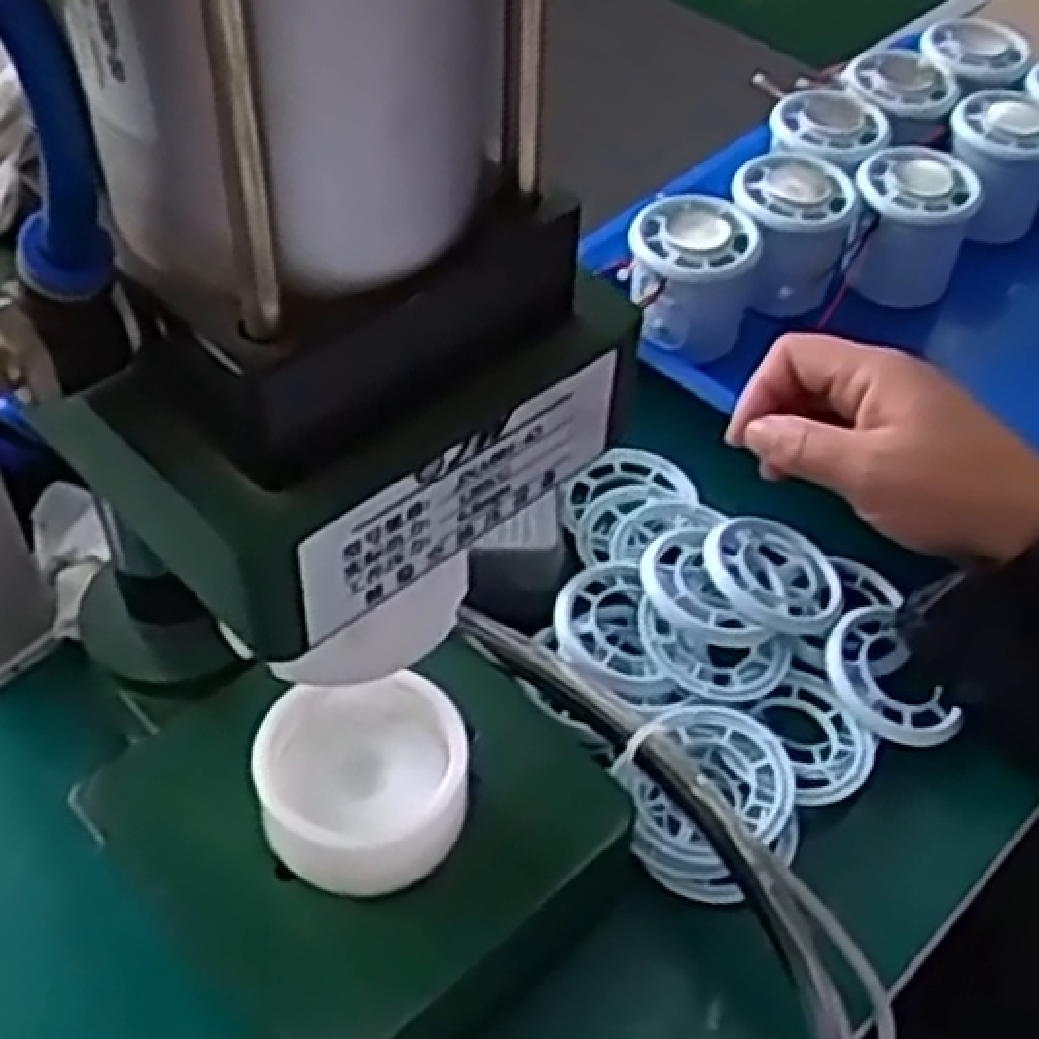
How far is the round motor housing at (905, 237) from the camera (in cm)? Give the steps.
Edge pixels: (913, 145), (913, 309)
Physical size ≈ 7.9 cm
Size in the image = 309 − 145 = 164 px
Focal length ≈ 1360 px
Depth = focal length × physical size / size in the image = 1360 × 7.9 / 164 = 65.5 cm
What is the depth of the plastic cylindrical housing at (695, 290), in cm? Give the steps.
Edge pixels: (694, 194), (694, 363)
Physical size ≈ 7.7 cm
Size in the image = 363 − 194 = 169 px
Depth = focal length × physical size / size in the image = 1360 × 7.7 / 169 = 62.0 cm
